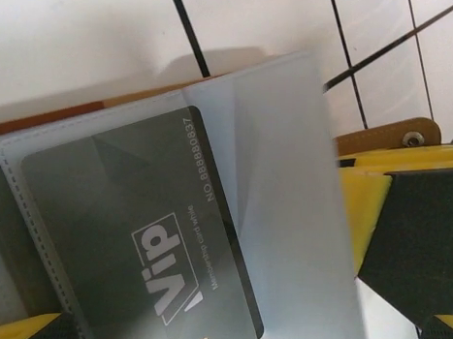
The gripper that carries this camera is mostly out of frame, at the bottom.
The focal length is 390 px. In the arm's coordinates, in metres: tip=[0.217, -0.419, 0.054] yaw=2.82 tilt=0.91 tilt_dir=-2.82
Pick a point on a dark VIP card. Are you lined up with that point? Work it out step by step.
Dark VIP card: at (127, 196)
Spot straight below the gripper: (176, 309)
Error right in the picture ≈ -0.016 m
Error up in the picture ≈ 0.034 m
Picture right, in the arm's axes = (cos(yaw), sin(yaw)) = (cos(2.82), sin(2.82)) = (-0.949, 0.316)
Picture up, in the arm's axes = (-sin(yaw), cos(yaw)) = (-0.316, -0.949)
Move = error right * picture right + error up * picture up = -0.016 * (-0.949, 0.316) + 0.034 * (-0.316, -0.949) = (0.004, -0.037) m
Goal = tip + move = (0.217, -0.419) + (0.004, -0.037) = (0.221, -0.456) m
Distance to move = sqrt(0.004^2 + (-0.037)^2) = 0.037 m
Lined up (within 0.02 m)? 0.037 >= 0.02, so no
